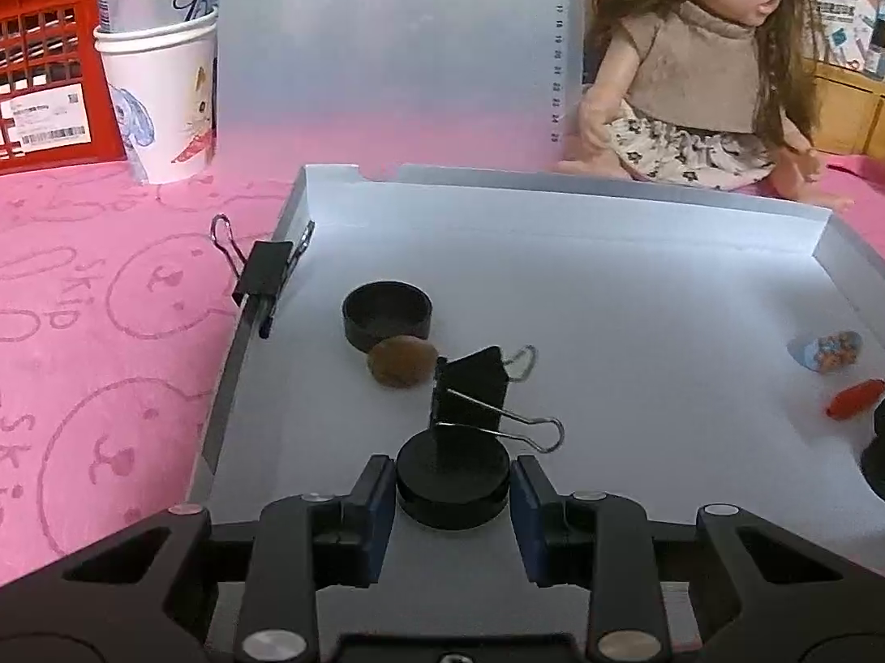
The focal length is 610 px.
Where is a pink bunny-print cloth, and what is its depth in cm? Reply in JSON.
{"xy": [19, 345], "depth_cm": 21.0}
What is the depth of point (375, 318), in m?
0.229
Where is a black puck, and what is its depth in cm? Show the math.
Pixel: (452, 473)
Edges: (453, 427), (453, 530)
Size in pixels = 530 - 427 = 103 px
Actual size ≈ 3.0 cm
Depth = focal length · actual size / size in pixels = 610 · 3.0 / 103 = 17.8 cm
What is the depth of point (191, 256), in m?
0.270
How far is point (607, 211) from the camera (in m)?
0.295
